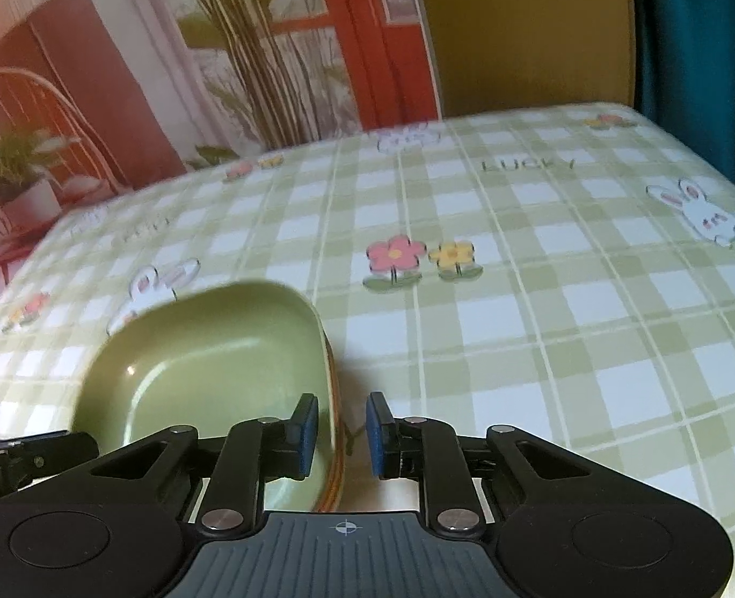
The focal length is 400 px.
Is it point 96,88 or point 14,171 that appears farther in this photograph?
point 14,171

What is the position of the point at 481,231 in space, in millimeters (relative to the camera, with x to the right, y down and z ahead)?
(84, -50, 290)

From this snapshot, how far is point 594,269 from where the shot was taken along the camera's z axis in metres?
0.24

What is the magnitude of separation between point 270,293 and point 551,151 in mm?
321

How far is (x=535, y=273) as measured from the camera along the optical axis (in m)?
0.25

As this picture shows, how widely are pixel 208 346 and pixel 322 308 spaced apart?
0.08m

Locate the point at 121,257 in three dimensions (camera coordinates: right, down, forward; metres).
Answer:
(-0.268, -0.047, 0.385)

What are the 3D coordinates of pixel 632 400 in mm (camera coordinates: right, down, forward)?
(137, 50, 172)

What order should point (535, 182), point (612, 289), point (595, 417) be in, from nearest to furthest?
point (595, 417) < point (612, 289) < point (535, 182)

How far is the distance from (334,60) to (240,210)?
9.75 inches

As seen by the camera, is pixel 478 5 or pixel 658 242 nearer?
pixel 658 242

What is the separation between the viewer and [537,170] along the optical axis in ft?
1.12

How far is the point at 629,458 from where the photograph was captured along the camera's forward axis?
0.15 metres

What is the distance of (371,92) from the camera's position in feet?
1.63

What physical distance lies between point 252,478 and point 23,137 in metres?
0.74

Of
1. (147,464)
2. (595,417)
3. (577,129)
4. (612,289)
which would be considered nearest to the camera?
(147,464)

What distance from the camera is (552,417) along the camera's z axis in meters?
0.18

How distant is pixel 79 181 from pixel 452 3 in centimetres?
65.1

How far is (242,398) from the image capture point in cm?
19.9

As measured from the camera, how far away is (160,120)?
50.7 centimetres

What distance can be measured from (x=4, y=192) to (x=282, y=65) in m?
0.58

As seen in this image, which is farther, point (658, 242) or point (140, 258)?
point (140, 258)

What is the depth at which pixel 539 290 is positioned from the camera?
9.36 inches
